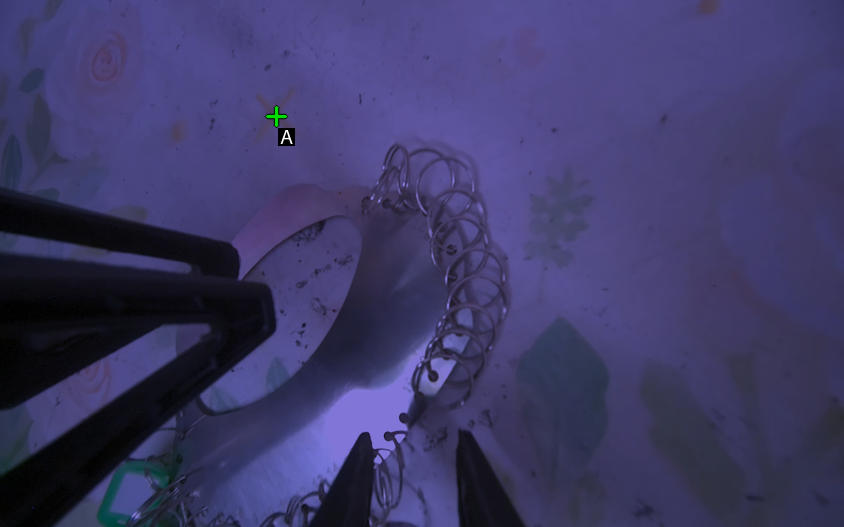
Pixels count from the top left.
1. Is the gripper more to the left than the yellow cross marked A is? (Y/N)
N
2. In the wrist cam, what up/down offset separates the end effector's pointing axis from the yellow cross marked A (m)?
up by 0.088 metres
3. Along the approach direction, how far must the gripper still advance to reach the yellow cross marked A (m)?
0.105 metres
